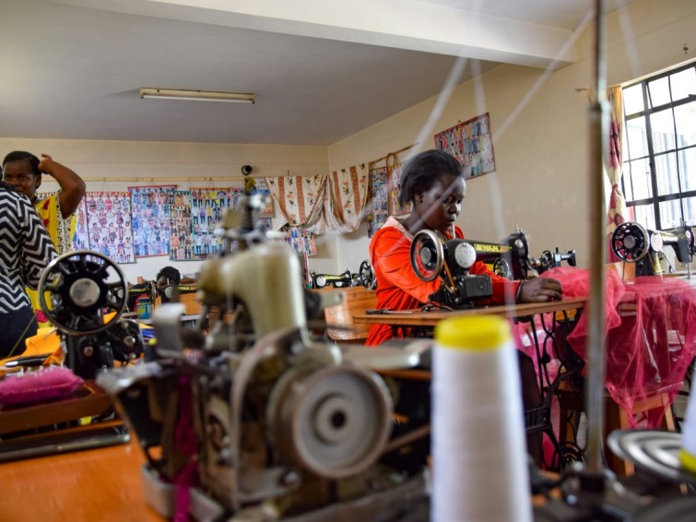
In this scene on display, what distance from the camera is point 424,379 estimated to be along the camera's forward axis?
26.6 inches

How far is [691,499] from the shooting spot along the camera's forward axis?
19.6 inches

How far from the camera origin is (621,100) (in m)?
5.17

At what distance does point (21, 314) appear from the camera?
194cm

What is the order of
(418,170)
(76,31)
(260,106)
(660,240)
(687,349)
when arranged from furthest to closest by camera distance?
1. (260,106)
2. (76,31)
3. (660,240)
4. (418,170)
5. (687,349)

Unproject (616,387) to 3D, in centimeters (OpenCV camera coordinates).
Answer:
(95, 45, 205)

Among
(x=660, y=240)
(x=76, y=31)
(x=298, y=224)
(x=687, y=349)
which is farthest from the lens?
(x=298, y=224)

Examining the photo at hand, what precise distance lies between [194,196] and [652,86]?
6.33 metres

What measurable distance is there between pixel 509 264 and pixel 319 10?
2575 millimetres

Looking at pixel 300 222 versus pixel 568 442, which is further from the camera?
pixel 300 222

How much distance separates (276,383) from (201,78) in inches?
243

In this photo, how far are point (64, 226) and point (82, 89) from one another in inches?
131

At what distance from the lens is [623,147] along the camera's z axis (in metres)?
5.18

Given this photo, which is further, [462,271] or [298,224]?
[298,224]

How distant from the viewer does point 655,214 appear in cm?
530

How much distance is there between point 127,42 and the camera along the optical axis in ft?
16.9

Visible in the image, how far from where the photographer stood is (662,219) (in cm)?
527

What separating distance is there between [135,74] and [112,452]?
221 inches

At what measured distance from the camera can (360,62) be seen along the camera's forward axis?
6042 mm

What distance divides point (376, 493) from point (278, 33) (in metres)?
5.22

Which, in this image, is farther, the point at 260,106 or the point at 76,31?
the point at 260,106

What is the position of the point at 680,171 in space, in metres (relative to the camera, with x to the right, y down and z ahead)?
(2.87, -0.77, 4.99)

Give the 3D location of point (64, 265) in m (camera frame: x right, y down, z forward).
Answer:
(-0.67, 0.01, 1.39)
